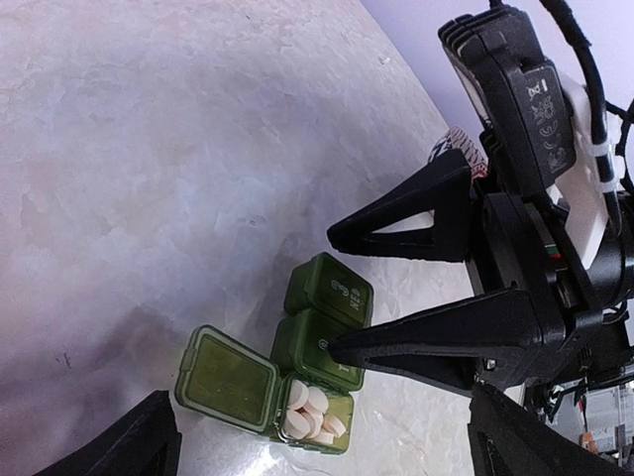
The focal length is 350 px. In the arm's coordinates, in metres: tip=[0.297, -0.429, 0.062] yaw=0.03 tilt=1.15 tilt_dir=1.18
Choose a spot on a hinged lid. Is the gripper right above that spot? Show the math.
Hinged lid: at (226, 379)
Spot straight below the gripper: (264, 413)
Error right in the image ≈ -0.017 m
Error up in the image ≈ 0.012 m
Image right, in the arm's axes = (cos(yaw), sin(yaw)) = (cos(0.03), sin(0.03)) = (1.000, 0.030)
Image up, in the arm's axes = (-sin(yaw), cos(yaw)) = (-0.030, 1.000)
Move = error right × image right + error up × image up = -0.017 × (1.000, 0.030) + 0.012 × (-0.030, 1.000) = (-0.017, 0.011) m
New position = tip + move = (0.297, -0.429) + (-0.017, 0.011) = (0.280, -0.418) m
Length of the move = √((-0.017)² + 0.011²) = 0.02025 m
Lined up (within 0.02 m)? 0.02025 ≥ 0.02, so no
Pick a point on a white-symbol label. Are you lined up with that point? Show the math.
White-symbol label: at (543, 94)
Spot straight below the gripper: (264, 413)
Error right in the image ≈ 0.001 m
Error up in the image ≈ 0.063 m
Image right, in the arm's axes = (cos(yaw), sin(yaw)) = (cos(0.03), sin(0.03)) = (1.000, 0.030)
Image up, in the arm's axes = (-sin(yaw), cos(yaw)) = (-0.030, 1.000)
Move = error right × image right + error up × image up = 0.001 × (1.000, 0.030) + 0.063 × (-0.030, 1.000) = (-0.001, 0.063) m
New position = tip + move = (0.297, -0.429) + (-0.001, 0.063) = (0.296, -0.366) m
Length of the move = √((-0.001)² + 0.063²) = 0.063 m
Lined up (within 0.02 m)? 0.063 ≥ 0.02, so no
